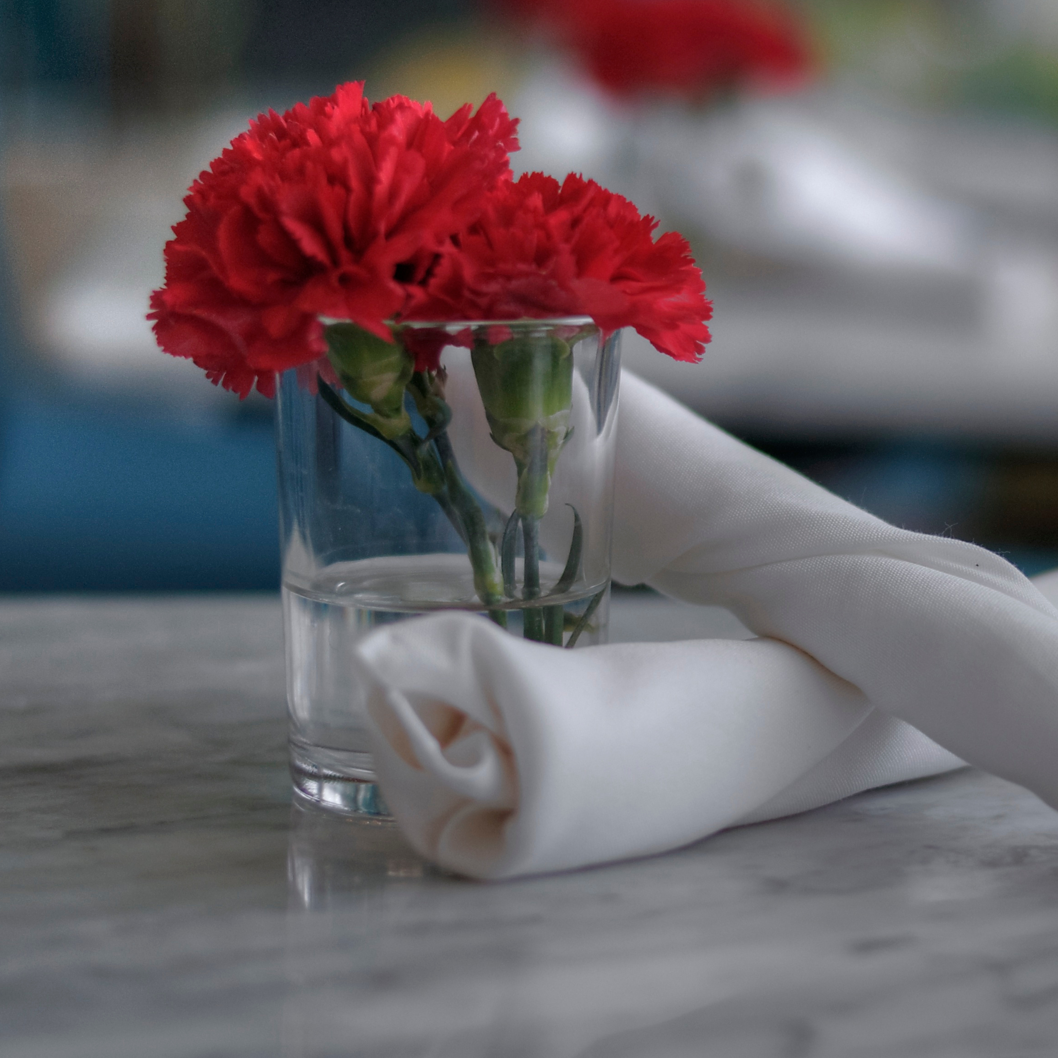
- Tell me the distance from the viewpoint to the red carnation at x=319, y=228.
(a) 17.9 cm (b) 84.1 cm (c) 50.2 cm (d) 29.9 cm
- c
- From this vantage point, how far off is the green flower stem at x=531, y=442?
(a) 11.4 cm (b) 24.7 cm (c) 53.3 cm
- c
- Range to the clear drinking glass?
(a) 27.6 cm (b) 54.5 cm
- b
